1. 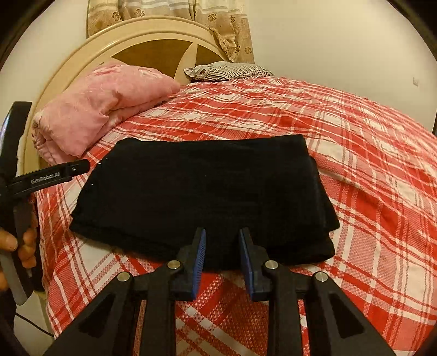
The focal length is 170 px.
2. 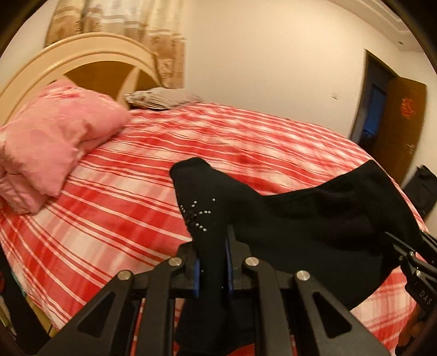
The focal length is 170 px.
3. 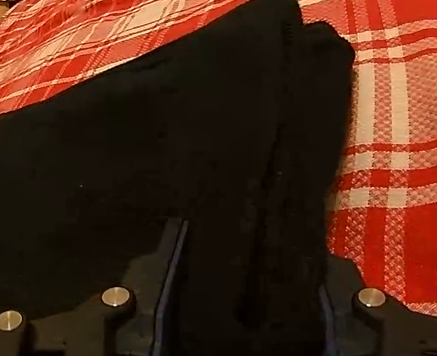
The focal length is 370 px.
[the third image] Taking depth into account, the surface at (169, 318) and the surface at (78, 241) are 9.5cm apart.
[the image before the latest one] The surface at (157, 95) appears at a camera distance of 96.2cm.
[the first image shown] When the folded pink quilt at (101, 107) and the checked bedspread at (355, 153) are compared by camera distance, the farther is the folded pink quilt.
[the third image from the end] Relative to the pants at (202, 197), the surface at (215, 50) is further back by 84.0cm.
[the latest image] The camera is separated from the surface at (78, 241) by 16.1cm.
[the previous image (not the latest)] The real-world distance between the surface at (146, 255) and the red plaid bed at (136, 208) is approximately 10.0cm.
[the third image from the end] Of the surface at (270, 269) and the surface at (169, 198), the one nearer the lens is the surface at (270, 269).
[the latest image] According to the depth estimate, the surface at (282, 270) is 10.1cm from the camera.
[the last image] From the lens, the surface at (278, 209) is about 11.6cm away.
